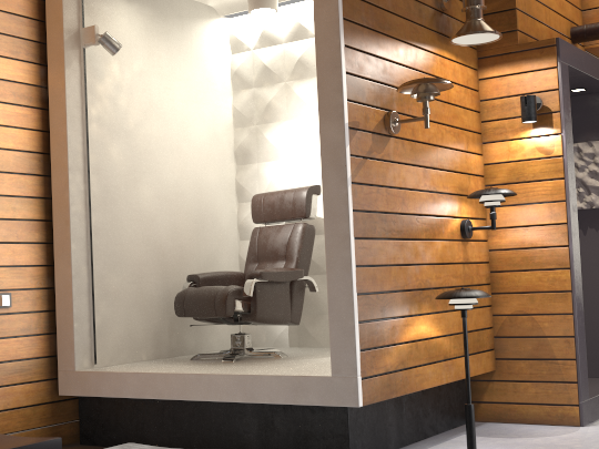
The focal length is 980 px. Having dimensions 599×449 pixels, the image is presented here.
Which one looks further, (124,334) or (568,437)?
(124,334)

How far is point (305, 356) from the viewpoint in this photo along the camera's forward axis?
6.00m

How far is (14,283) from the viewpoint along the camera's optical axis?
18.2 feet

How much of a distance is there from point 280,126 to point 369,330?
2514 millimetres

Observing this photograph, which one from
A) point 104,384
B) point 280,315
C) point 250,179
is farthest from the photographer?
point 250,179

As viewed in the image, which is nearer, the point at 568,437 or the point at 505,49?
the point at 568,437

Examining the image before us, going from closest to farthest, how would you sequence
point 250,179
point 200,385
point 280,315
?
point 200,385 < point 280,315 < point 250,179

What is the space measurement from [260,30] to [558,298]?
2815mm

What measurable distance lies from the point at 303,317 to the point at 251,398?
6.12 feet

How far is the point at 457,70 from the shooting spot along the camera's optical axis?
5928mm

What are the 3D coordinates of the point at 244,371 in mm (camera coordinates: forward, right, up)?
(5145, -289, -774)

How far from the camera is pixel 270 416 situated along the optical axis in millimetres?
5146

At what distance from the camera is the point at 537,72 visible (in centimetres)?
600

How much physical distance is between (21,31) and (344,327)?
8.74ft

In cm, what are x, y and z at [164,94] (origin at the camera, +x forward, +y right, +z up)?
(651, -90, 86)

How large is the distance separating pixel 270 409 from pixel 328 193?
4.01 feet

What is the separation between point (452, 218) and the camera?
5.71m

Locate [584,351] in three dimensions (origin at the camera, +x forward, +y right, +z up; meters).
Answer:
(5.92, 1.69, -0.76)

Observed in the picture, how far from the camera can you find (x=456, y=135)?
5.84 meters

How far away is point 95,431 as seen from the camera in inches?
229

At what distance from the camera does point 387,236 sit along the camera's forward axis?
5011 millimetres

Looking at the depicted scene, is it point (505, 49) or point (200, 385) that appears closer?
point (200, 385)

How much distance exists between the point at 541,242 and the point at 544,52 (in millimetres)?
1143
